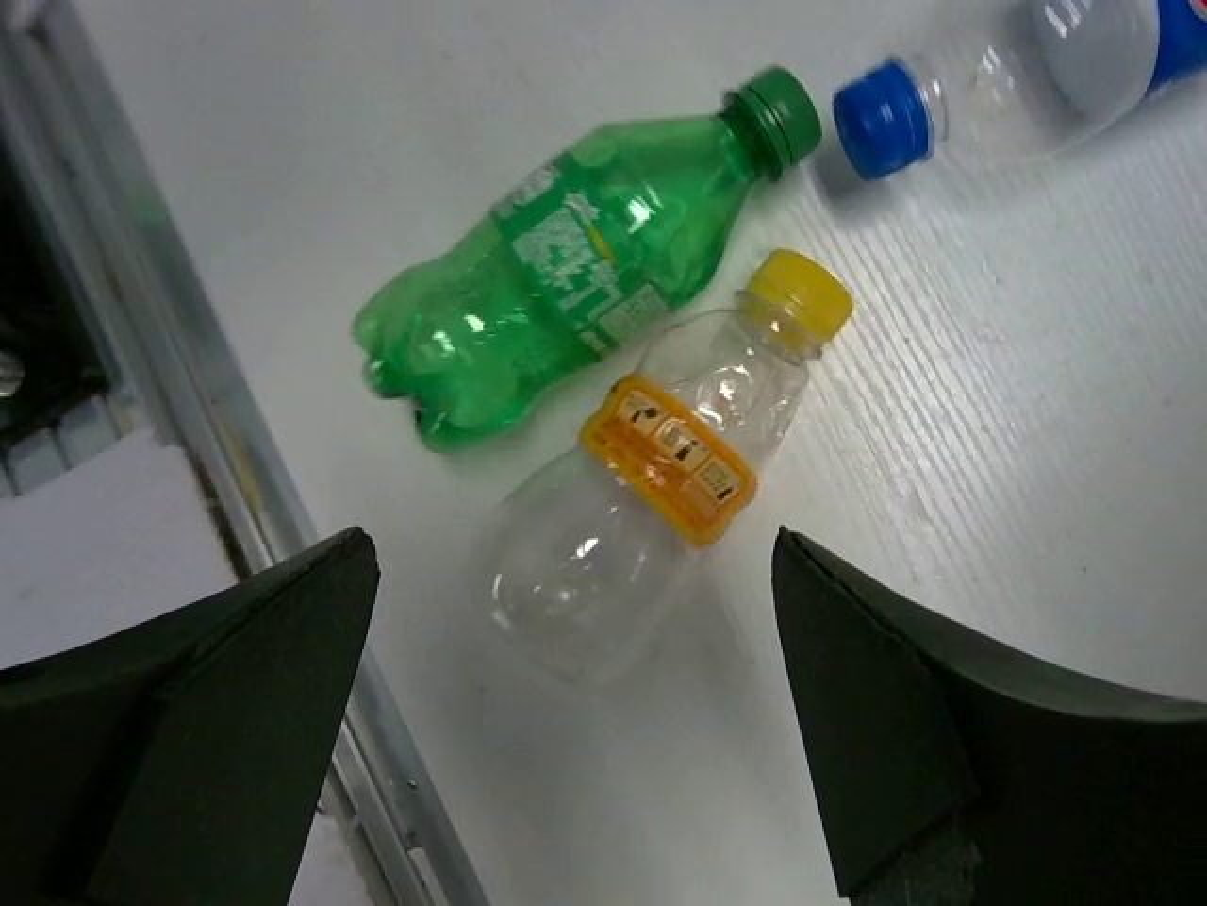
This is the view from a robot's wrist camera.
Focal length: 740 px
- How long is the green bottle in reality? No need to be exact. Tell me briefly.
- My estimate is 160 mm.
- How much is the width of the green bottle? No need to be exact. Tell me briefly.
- Maybe 58 mm.
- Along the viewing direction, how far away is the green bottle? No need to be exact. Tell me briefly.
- The depth is 213 mm.
